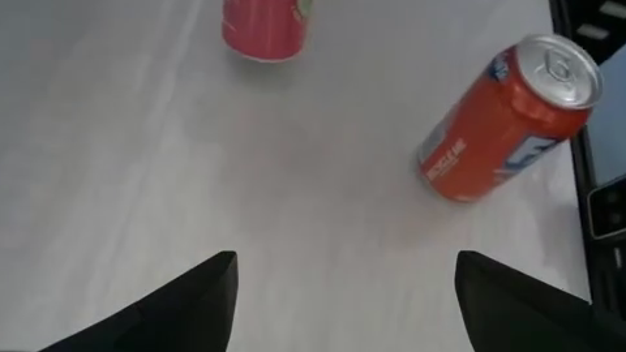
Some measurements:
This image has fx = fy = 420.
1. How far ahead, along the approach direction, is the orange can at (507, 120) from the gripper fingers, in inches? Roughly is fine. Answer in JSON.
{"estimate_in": 6}
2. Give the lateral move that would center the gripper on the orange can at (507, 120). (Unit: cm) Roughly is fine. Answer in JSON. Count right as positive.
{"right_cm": 11}
